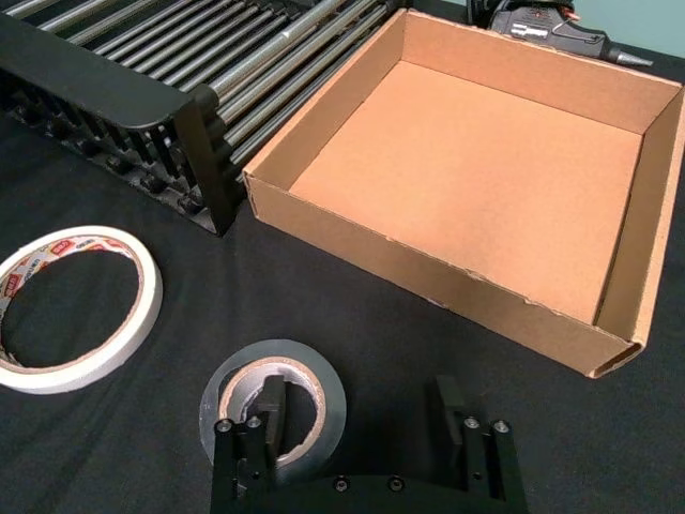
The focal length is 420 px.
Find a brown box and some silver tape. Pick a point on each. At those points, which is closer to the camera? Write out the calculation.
Brown box: at (487, 172), depth ≈ 27.4 cm
Silver tape: at (330, 409), depth ≈ 17.6 cm
Comparison: 17.6 < 27.4
Answer: silver tape
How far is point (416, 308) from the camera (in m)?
0.220
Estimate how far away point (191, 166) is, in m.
0.217
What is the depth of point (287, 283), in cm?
23.1
